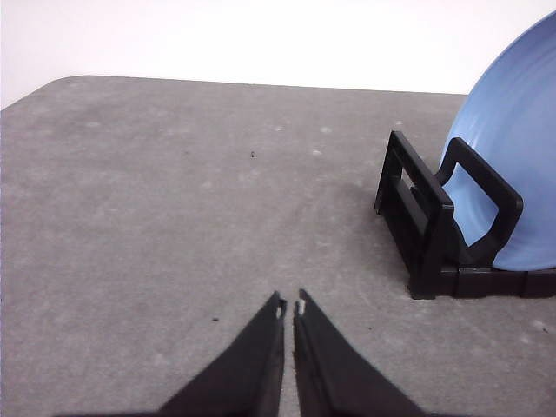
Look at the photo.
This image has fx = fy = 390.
Input: If I'm looking through this camera, how far away is the point at (121, 232)?
Output: about 32.9 cm
Input: I'd like to know the distance between the point at (532, 64) and the point at (338, 87).
Output: about 40.2 cm
Input: Out of the point at (253, 241) and the point at (338, 87), which is closer in?
Output: the point at (253, 241)
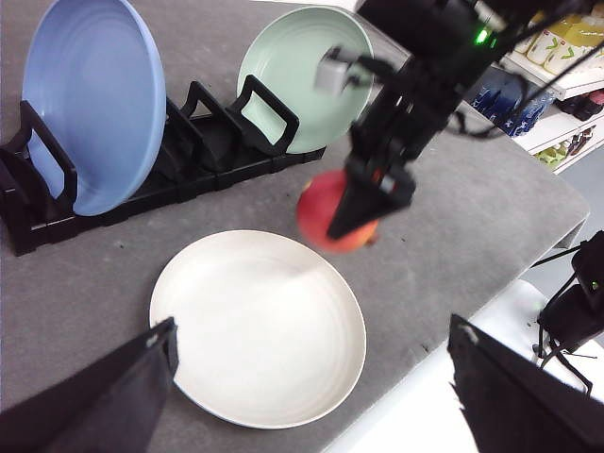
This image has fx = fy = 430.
Input: If I'm looking through this camera, how far away is the point at (510, 220)?
Output: about 71.8 cm
Input: I'd like to know the distance between the point at (473, 236) and the point at (415, 259).
Output: about 13.8 cm
Input: Out of the point at (473, 236) and the point at (142, 34), which is closer in?
Output: the point at (142, 34)
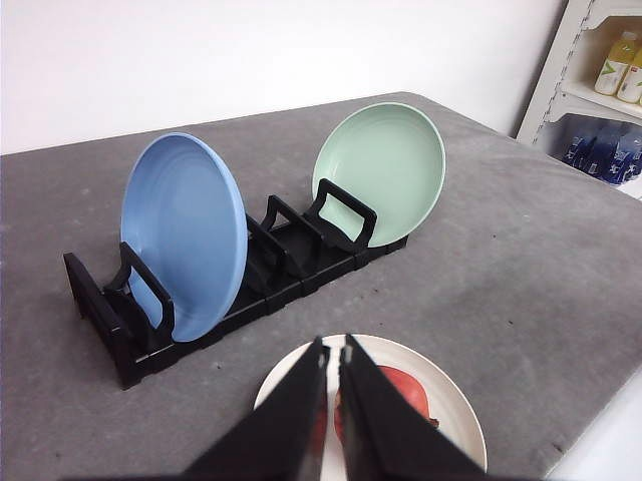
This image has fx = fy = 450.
Input: If I'm looking through this camera, how far away is the point at (351, 422)?
Output: about 9.4 cm
Input: I'd like to know the distance between the point at (99, 136) and the point at (218, 415).
Output: about 57.6 cm
Input: Out of the point at (494, 199) and the point at (74, 307), which is closer in?
Output: the point at (74, 307)
